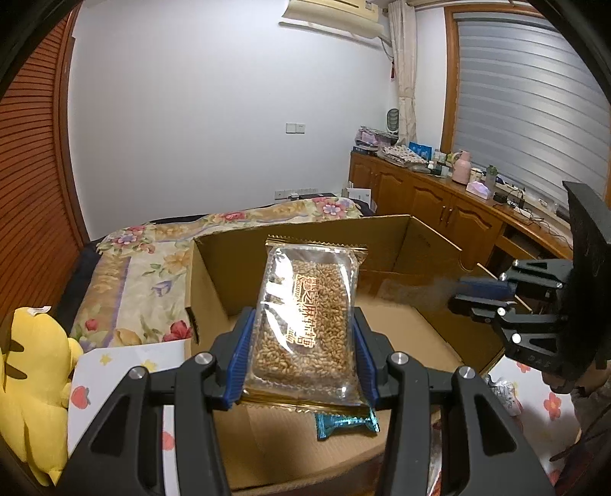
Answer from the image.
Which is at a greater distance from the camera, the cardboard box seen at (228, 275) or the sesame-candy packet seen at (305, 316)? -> My answer is the cardboard box.
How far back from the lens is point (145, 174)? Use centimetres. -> It's about 148.9 cm away.
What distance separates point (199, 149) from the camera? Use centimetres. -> 158.8 cm.
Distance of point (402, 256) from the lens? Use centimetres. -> Roughly 34.7 cm.
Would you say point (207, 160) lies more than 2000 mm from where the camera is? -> No.
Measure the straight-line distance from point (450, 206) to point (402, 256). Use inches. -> approx 48.4 in
